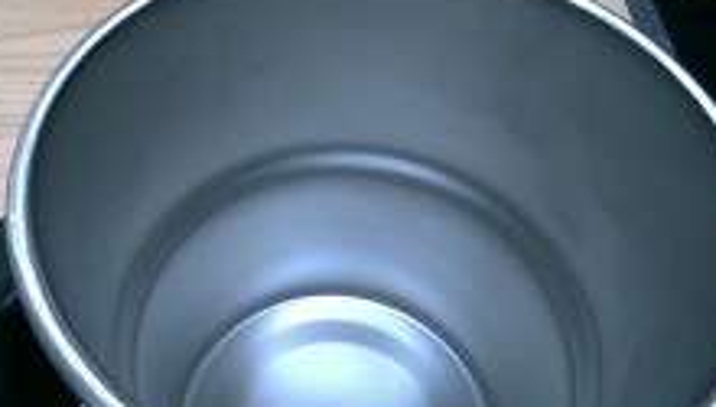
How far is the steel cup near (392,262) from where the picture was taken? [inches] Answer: 4.5 inches.
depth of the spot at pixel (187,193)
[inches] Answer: Roughly 3.7 inches.
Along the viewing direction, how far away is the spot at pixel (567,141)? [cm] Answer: Somewhere near 9.1 centimetres.
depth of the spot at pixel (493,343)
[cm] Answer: I'd say 10.7 centimetres.
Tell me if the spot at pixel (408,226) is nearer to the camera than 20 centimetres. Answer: yep
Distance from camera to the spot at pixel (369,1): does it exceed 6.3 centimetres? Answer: yep
